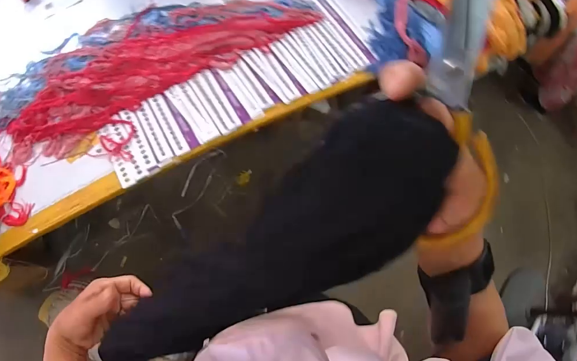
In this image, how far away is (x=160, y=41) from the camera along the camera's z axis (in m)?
0.762

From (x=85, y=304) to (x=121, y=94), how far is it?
0.529m

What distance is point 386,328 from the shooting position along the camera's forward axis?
1.546 ft

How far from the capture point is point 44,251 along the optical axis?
119.5 centimetres

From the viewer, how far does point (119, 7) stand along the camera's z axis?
0.817 m

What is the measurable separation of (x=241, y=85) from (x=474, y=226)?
628 millimetres

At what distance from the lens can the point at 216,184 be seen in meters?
1.332

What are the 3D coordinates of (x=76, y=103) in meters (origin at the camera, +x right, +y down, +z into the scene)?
(-0.463, -0.184, 0.683)

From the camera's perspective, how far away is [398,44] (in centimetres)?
83.1

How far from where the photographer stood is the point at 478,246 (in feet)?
0.893

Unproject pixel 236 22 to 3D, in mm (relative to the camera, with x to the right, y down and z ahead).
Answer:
(-110, -384, 797)

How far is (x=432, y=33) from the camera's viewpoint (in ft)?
2.841

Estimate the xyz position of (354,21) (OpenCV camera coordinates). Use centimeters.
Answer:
(18.5, -40.8, 85.0)

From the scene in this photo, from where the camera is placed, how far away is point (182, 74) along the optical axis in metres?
0.751
